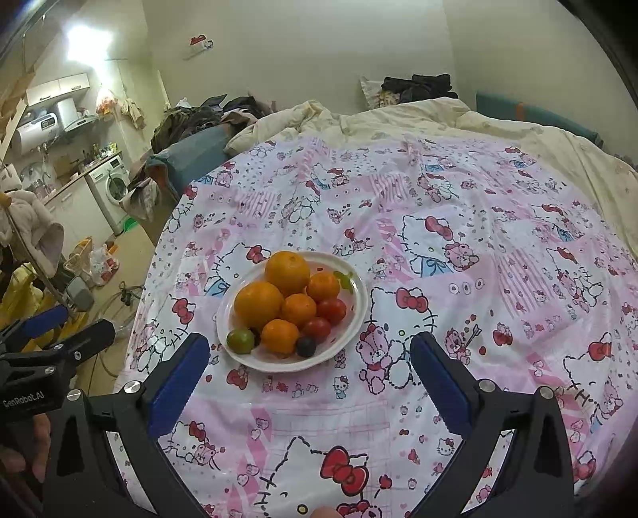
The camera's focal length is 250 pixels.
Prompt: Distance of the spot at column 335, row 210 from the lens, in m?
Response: Estimated at 0.488 m.

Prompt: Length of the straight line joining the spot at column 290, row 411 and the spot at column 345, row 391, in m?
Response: The distance is about 0.060 m.

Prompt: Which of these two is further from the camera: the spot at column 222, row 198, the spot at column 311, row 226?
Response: The spot at column 222, row 198 is the more distant one.

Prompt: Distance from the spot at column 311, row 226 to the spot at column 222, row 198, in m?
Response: Just about 0.267 m.

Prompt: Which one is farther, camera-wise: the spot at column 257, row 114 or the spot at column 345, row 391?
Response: Looks like the spot at column 257, row 114.

